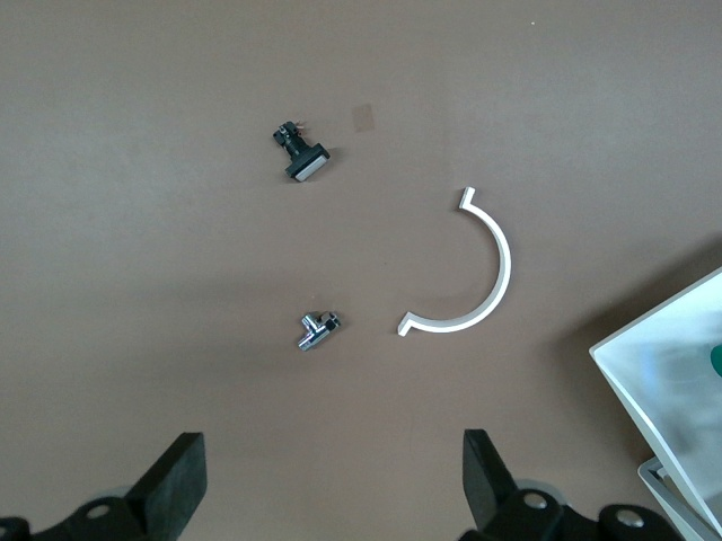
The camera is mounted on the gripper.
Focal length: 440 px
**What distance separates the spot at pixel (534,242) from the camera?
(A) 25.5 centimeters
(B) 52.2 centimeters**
B

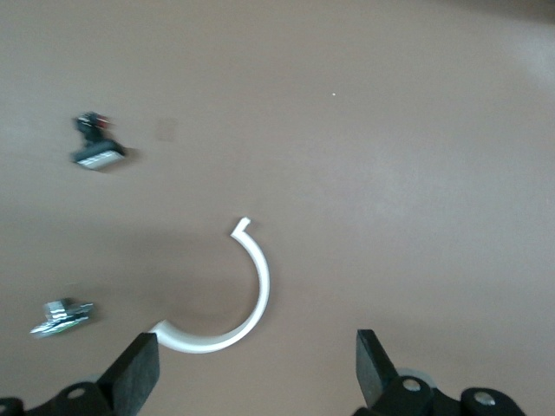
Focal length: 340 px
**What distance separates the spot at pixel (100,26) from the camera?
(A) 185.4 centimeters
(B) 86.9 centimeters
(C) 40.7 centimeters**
C

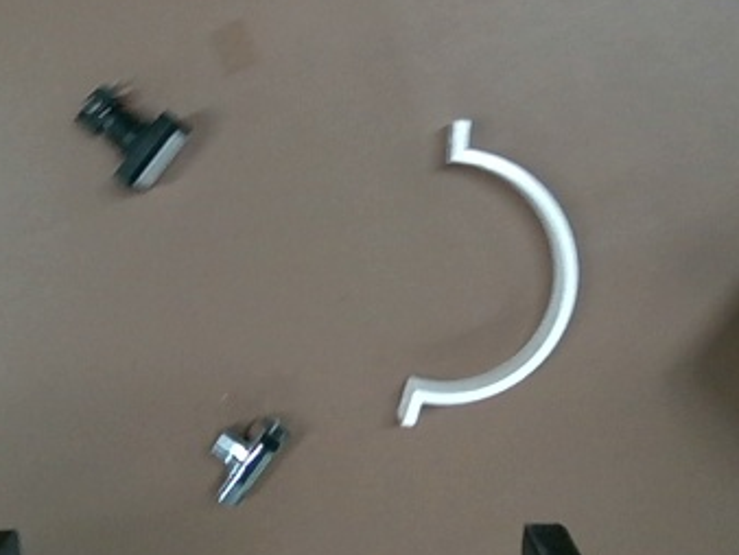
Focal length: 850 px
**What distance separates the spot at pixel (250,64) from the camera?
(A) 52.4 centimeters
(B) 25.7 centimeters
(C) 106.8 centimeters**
A

